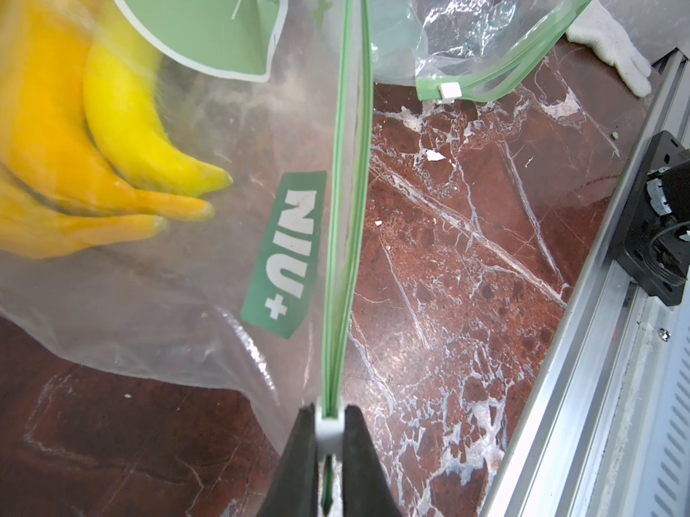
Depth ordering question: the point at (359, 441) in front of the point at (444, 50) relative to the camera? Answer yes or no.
Yes
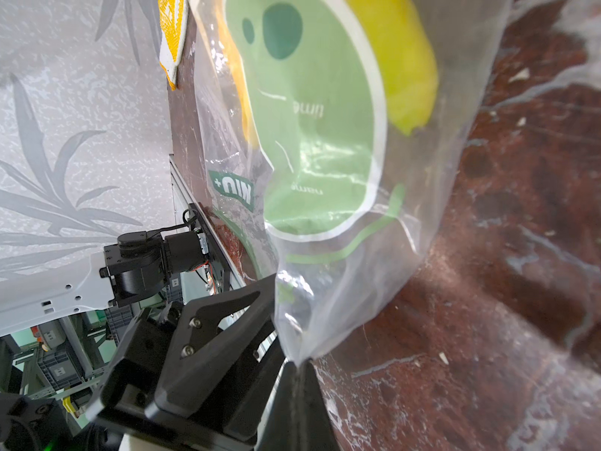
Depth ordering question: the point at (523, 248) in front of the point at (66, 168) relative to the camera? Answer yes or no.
Yes
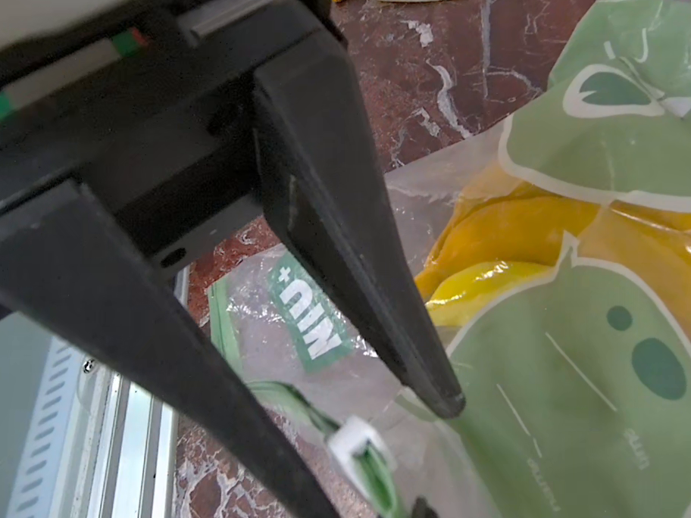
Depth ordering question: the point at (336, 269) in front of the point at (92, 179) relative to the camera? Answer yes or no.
No
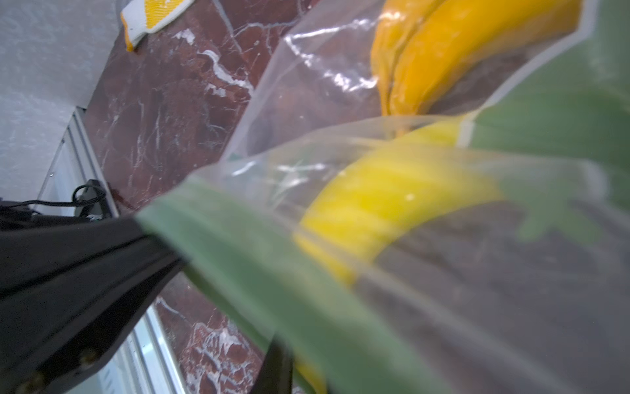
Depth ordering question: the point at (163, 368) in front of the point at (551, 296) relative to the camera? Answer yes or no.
No
